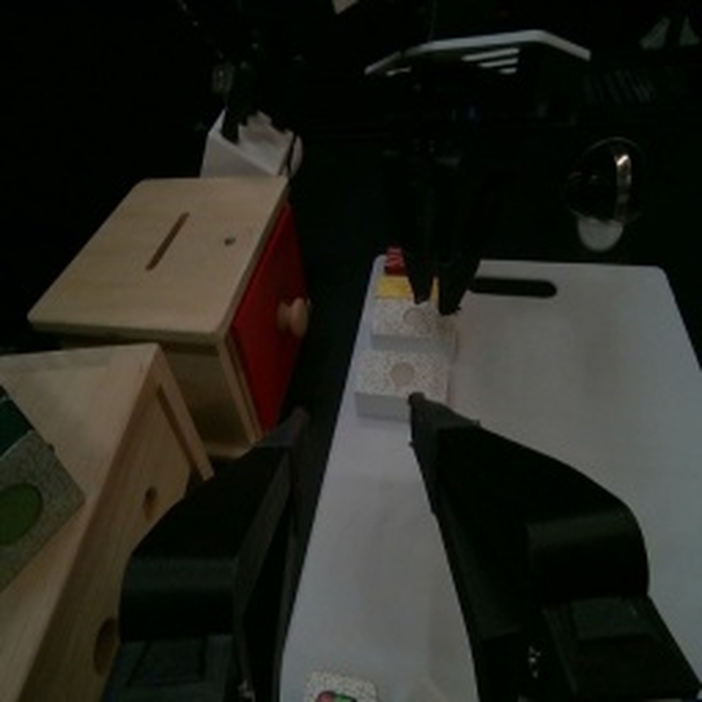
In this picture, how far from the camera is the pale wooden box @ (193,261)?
About 307 mm.
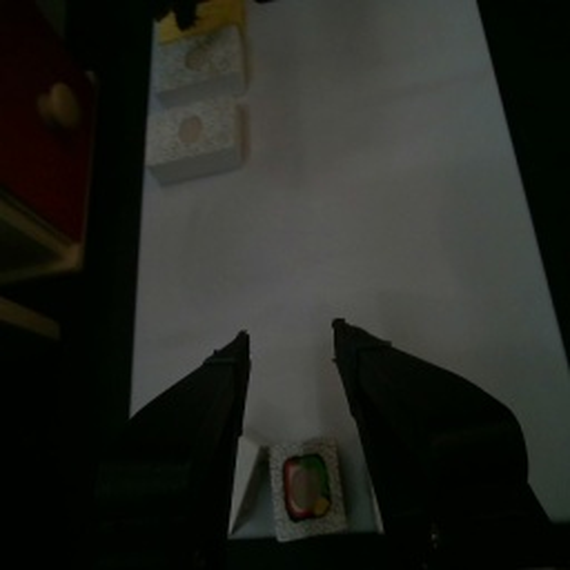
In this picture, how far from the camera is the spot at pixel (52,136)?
About 241 mm.
